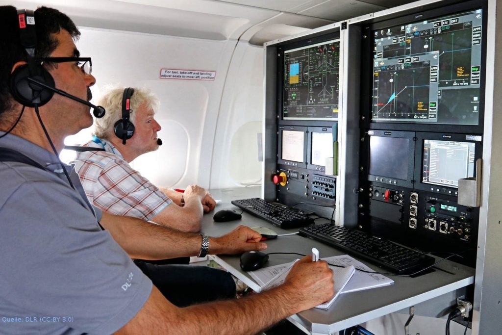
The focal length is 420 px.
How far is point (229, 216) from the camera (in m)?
2.471
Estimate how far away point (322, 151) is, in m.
2.473
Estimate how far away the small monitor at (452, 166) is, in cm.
175.5
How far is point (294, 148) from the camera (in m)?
2.738
